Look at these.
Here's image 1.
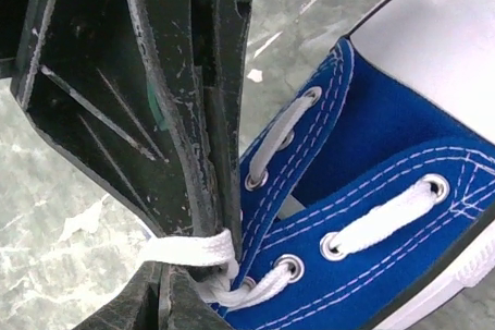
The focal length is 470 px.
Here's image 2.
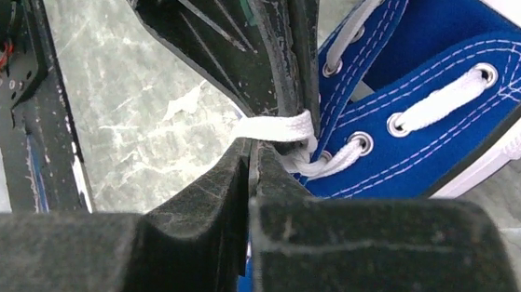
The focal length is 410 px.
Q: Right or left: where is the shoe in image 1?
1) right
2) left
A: 1
